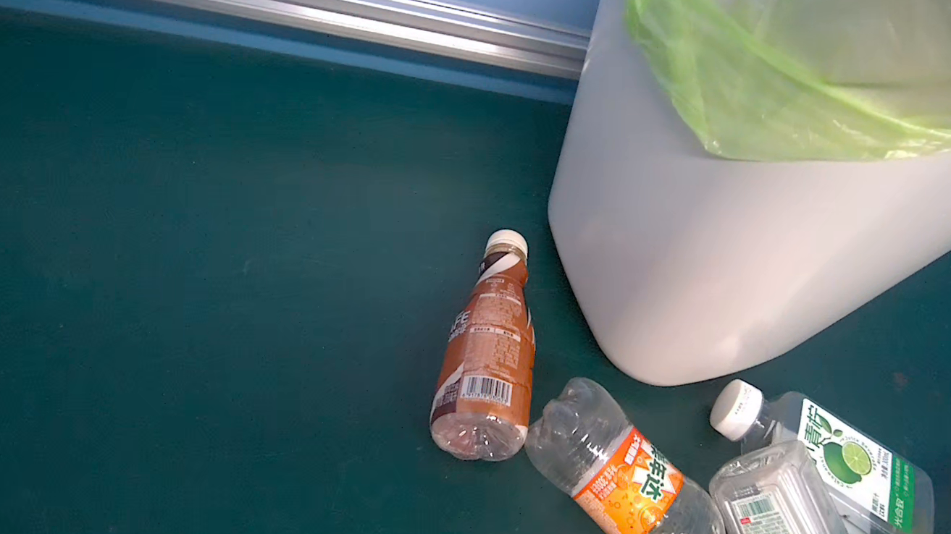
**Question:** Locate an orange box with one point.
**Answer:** no orange box in view

**Question:** At which pixel can you see a brown bottle, and how far away, in cm?
**Answer:** (485, 355), 28 centimetres

